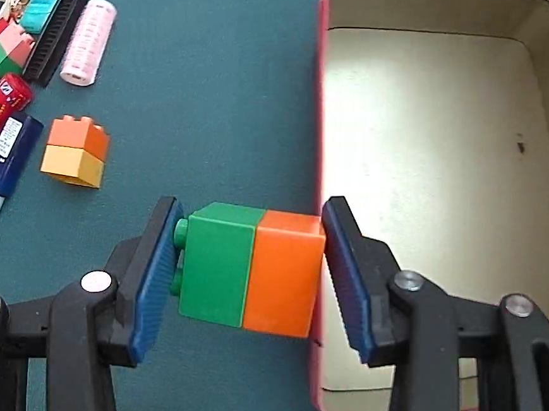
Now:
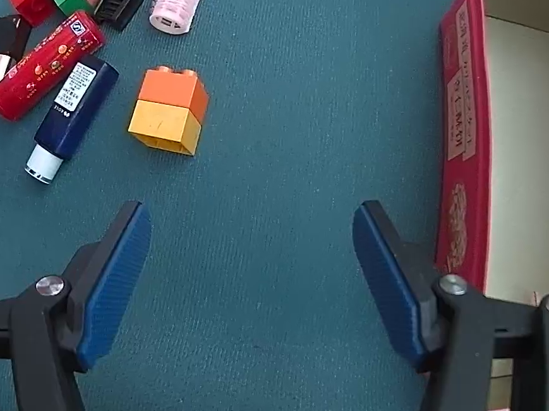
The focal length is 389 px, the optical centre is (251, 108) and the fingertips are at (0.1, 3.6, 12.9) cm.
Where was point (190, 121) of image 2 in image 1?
[87, 160]
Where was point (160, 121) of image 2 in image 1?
[63, 161]
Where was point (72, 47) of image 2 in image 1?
[4, 105]
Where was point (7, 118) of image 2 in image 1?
out of view
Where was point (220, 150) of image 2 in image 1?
[120, 182]
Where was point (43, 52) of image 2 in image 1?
out of view
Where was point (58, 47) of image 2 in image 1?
out of view
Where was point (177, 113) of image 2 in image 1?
[76, 154]
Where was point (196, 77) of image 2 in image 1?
[90, 123]
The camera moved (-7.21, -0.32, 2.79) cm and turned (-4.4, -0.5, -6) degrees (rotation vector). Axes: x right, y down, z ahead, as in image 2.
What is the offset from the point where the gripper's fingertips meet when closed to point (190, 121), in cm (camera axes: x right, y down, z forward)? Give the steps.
In image 1: (87, 160)
Lens distortion: too large to triangulate
Depth by eye ≈ 20.9 cm
Right of the camera = (x − centre x) × depth / focal length = (190 − 251) × 20.9 / 389 = -3.3 cm
Down from the camera = (y − centre y) × depth / focal length = (121 − 108) × 20.9 / 389 = 0.7 cm
From the fingertips = (right, down, depth) − fingertips = (-3.3, 0.7, 20.9) − (0.1, 3.6, 12.9) = (-3.4, -2.9, 8.0) cm
If I closed now, would that point be between the fingertips? no
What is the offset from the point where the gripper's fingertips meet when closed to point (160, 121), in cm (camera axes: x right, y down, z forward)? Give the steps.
In image 1: (63, 161)
Lens distortion: too large to triangulate
Depth by eye ≈ 20.3 cm
Right of the camera ≈ -4.9 cm
Down from the camera ≈ 0.7 cm
From the fingertips = (right, down, depth) − fingertips = (-4.9, 0.7, 20.3) − (0.1, 3.6, 12.9) = (-5.0, -2.9, 7.4) cm
If I closed now, would that point be between the fingertips? no
